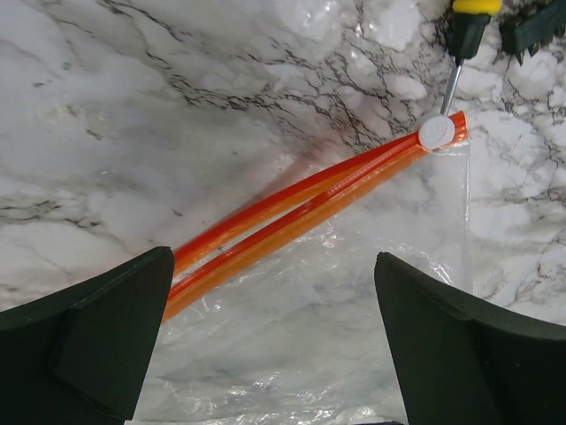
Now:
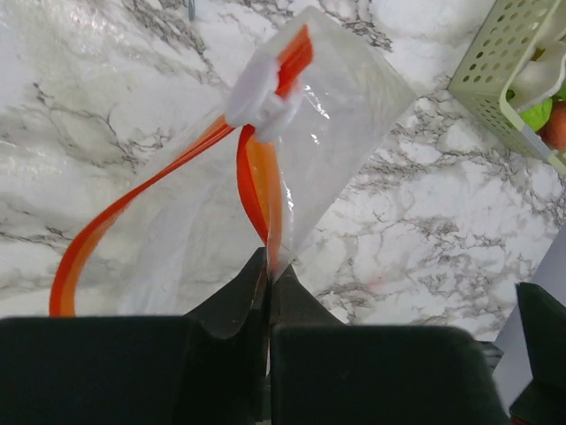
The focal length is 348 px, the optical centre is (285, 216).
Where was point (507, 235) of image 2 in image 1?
out of view
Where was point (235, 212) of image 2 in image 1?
hidden
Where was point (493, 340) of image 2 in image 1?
out of view
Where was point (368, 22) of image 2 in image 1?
out of view
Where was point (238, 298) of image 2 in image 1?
on the gripper
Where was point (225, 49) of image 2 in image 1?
[458, 170]
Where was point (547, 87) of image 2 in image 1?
out of view
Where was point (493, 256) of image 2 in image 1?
out of view
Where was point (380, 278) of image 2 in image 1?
hidden
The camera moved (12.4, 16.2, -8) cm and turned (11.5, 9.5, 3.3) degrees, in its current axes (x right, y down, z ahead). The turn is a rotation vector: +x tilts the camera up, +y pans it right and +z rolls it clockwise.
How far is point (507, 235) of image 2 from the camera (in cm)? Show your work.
In image 1: out of view, so can't triangulate
Depth ≈ 60.9 cm
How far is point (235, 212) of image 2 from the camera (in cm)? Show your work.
In image 1: hidden, so can't triangulate
Depth ≈ 37.4 cm
